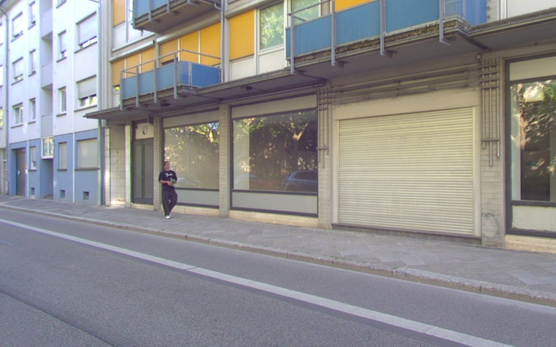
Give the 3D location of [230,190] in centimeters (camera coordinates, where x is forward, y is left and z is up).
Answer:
(1321, 140, -50)

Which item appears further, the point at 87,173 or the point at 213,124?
the point at 87,173

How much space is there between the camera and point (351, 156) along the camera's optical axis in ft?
32.8

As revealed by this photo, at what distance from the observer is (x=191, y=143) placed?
17044 millimetres

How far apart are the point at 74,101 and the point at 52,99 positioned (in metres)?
5.45

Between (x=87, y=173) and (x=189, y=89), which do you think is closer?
(x=189, y=89)

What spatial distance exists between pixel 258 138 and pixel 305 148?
308 cm

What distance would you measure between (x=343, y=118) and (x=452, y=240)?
3682mm

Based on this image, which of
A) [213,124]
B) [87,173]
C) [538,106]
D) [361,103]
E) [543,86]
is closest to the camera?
[543,86]

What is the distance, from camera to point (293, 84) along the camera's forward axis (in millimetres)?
10899

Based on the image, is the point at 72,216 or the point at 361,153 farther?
the point at 72,216

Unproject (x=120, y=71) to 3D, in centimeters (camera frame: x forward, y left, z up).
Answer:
(1846, 649, 413)

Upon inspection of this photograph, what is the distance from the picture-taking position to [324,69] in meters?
9.34

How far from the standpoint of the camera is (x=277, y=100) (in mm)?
11787

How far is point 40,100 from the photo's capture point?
25.7 metres

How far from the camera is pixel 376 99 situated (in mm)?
9532

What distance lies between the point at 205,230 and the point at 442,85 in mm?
6609

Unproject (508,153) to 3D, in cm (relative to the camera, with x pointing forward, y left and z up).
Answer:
(750, -414, 35)

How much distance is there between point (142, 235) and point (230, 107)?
4.35 meters

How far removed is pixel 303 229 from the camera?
34.9 feet

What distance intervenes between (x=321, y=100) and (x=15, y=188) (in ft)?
88.9

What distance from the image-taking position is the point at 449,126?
8314mm

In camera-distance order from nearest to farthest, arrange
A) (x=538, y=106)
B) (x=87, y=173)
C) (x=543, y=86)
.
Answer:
(x=543, y=86)
(x=538, y=106)
(x=87, y=173)
